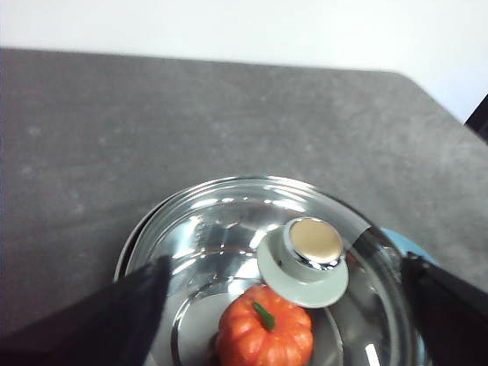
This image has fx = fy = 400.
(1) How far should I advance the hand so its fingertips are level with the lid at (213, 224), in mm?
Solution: 227 millimeters
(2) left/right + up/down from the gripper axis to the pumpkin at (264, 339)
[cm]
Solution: Left 1.8 centimeters; down 15.3 centimeters
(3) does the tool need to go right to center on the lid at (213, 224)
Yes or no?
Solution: No
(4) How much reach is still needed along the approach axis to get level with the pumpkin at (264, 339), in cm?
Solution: 14.0 centimeters
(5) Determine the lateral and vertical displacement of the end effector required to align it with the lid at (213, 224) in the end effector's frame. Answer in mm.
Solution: Left 70 millimeters; down 95 millimeters
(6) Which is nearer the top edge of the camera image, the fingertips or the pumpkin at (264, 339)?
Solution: The fingertips
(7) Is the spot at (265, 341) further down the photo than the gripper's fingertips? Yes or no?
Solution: Yes
